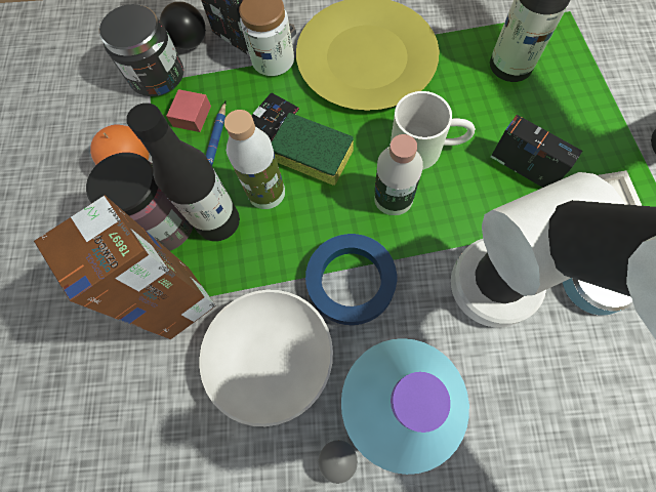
Q1. How far away from the viewer does the plate @ (x=367, y=53) sit?
A1. I'd say 0.697 metres.

Q2. Is the separation between the spot at pixel (x=636, y=22) and the camera under 1.5 metres? Yes or no?
A2. Yes.

Q3. If I'm looking through this camera, how far away is the spot at pixel (x=204, y=298)?
A3. About 0.532 metres.

Q4. The marker @ (x=215, y=134) or the bottle @ (x=185, y=175): which one is nearer the camera?
A4. the bottle

Q5. does the ball @ (x=183, y=25) exceed 0.34 metres in distance from the camera
Yes or no?
A5. Yes.

Q6. What's the distance from my viewpoint to the spot at pixel (x=488, y=323)?
A6. Its depth is about 0.531 metres.

Q7. Give me the depth of the spot at pixel (x=361, y=111).
A7. Somewhere near 0.666 metres.

